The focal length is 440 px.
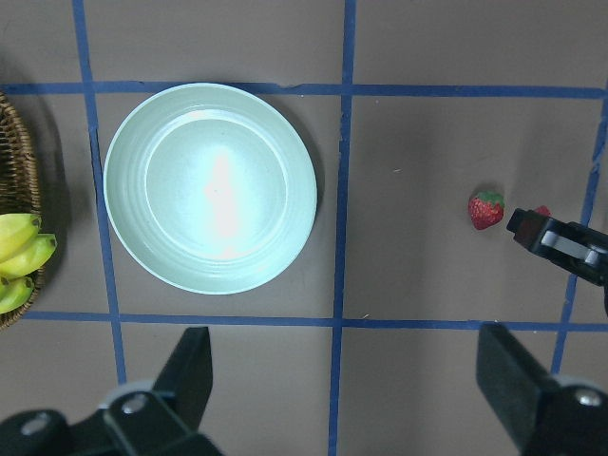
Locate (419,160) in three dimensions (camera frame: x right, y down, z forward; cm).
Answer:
(10.2, -6.3, 42.2)

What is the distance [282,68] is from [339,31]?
0.059 meters

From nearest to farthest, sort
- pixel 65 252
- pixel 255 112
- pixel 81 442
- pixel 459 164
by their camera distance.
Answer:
pixel 81 442 < pixel 255 112 < pixel 459 164 < pixel 65 252

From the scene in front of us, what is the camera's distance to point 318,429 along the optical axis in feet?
1.691

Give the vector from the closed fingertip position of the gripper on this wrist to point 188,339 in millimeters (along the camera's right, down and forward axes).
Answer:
(-48, -5, -29)

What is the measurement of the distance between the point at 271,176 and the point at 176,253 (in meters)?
0.123

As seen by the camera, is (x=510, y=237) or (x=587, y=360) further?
(x=587, y=360)

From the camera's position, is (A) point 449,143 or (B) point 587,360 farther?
(B) point 587,360

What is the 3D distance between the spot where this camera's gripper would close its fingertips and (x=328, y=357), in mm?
344

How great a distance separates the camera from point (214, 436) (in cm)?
52.1

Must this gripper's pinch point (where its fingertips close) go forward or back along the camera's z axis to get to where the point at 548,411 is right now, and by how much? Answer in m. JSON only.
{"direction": "back", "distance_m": 0.058}

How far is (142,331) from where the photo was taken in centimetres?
48.1

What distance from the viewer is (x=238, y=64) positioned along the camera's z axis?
400mm

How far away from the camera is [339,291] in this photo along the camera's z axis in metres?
0.463

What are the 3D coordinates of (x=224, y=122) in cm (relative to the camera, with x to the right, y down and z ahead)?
(-8.0, -9.6, 40.7)

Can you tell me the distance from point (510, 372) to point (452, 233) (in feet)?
1.101

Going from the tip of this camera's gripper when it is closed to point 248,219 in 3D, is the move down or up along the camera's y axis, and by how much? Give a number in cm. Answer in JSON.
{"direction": "up", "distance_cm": 4.5}

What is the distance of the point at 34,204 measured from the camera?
0.407 metres

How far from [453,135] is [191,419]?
14.38 inches

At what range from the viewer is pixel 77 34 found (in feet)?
1.297

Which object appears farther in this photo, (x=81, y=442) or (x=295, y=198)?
(x=295, y=198)

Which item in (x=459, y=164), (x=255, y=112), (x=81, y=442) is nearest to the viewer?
(x=81, y=442)

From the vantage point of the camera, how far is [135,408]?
96 mm

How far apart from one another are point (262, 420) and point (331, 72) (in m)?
0.386

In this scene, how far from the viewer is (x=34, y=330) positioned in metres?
0.484

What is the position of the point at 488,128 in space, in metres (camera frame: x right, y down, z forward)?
(0.164, -0.091, 0.412)

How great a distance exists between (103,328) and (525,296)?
450 mm
